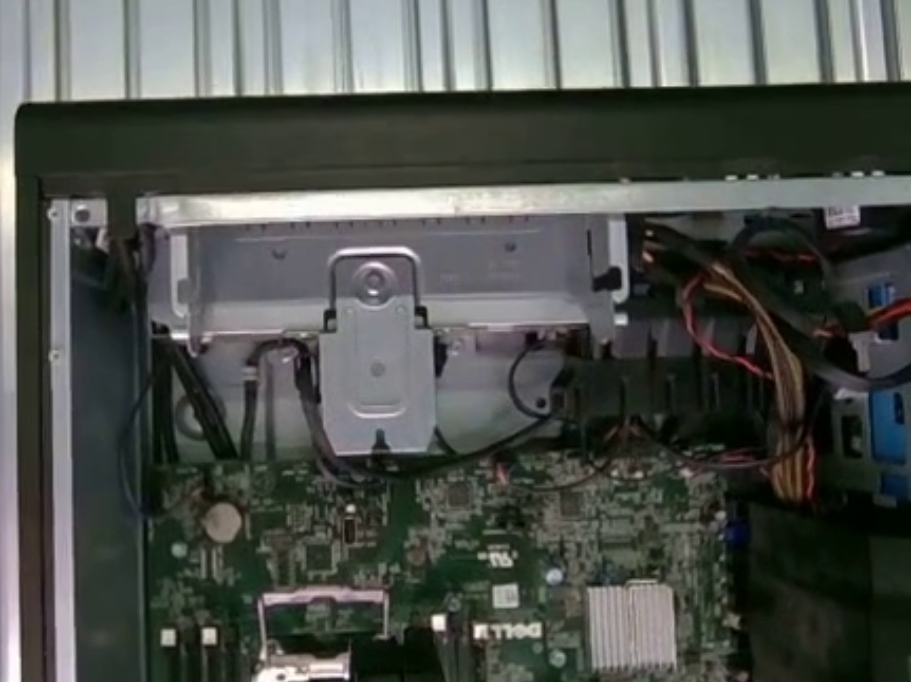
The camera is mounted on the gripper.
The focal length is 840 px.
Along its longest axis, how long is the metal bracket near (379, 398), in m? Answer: I'd say 0.085m.
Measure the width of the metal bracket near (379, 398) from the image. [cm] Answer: roughly 4.9cm
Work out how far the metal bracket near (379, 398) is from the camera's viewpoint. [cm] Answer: I'd say 35.9cm.
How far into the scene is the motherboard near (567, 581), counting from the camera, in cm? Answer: I'd estimate 43.7cm.
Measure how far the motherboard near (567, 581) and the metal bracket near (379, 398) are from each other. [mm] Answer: My estimate is 164mm.
